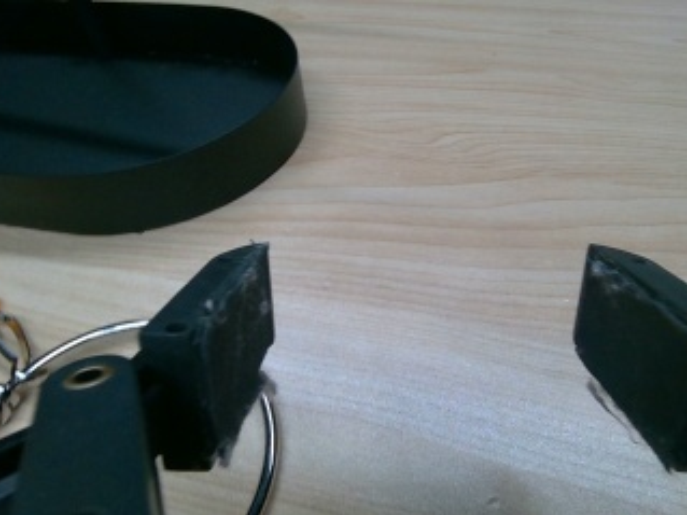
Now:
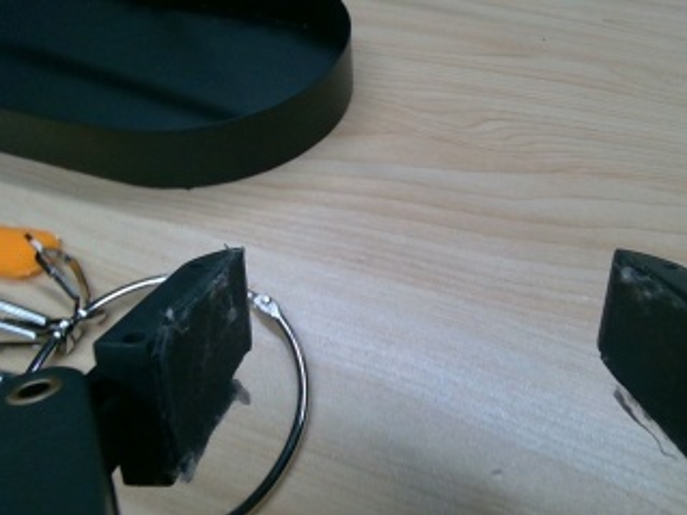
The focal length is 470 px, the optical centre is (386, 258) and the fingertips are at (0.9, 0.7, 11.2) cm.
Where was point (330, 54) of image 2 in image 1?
[280, 83]
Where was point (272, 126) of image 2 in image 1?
[223, 157]
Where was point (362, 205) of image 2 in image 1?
[324, 231]
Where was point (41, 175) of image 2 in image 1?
out of view
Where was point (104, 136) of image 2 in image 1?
[43, 184]
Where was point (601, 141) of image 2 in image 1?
[563, 143]
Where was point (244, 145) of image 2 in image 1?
[195, 180]
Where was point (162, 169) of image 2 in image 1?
[110, 213]
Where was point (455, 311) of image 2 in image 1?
[431, 329]
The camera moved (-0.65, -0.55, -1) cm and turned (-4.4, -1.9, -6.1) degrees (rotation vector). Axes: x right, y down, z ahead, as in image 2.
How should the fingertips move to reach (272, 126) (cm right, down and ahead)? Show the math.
Match in image 1: (223, 157)
Lens distortion: small
With the camera's turn undone = (223, 157) rotated by (4.4, 1.9, 6.1) degrees = (251, 104)
Parallax in y = 104 - 126 = -22 px
Pixels from centre = 104 - 258 = -154 px
Depth = (focal length * move down - pixels from centre * move ahead) / parallax = (470 * (-0.55) - (-154) * (-1)) / (-22) = (-258.5 - 154) / (-22) = -412.5 / (-22) = 18.8 cm
Right of the camera = (x - centre x) * depth / focal length = (272 - 386) * 18.8 / 470 = -4.6 cm
Down from the camera = (y - centre y) * depth / focal length = (126 - 258) * 18.8 / 470 = -5.3 cm
Offset = (right, down, depth) - fingertips = (-4.6, -5.3, 18.8) - (0.9, 0.7, 11.2) = (-5.5, -6.0, 7.6) cm
If I closed now, would that point be between the fingertips? no
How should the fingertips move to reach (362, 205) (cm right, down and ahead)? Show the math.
Match in image 1: (324, 231)
Lens distortion: small
With the camera's turn undone = (324, 231) rotated by (4.4, 1.9, 6.1) degrees = (344, 189)
Parallax in x = 344 - 362 = -18 px
Pixels from centre = 344 - 386 = -42 px
Depth = (focal length * move right - pixels from centre * move ahead) / parallax = (470 * (-0.65) - (-42) * (-1)) / (-18) = (-305.5 - 42) / (-18) = -347.5 / (-18) = 19.3 cm
Right of the camera = (x - centre x) * depth / focal length = (362 - 386) * 19.3 / 470 = -1.0 cm
Down from the camera = (y - centre y) * depth / focal length = (205 - 258) * 19.3 / 470 = -2.2 cm
Offset = (right, down, depth) - fingertips = (-1.0, -2.2, 19.3) - (0.9, 0.7, 11.2) = (-1.9, -2.9, 8.1) cm
If I closed now, would that point be between the fingertips? no
